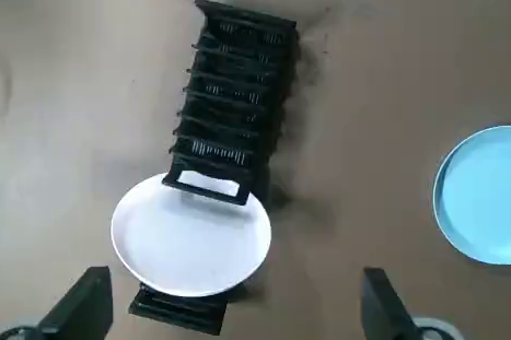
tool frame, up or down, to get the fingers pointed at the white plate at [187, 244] down
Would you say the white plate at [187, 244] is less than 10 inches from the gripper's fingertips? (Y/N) N
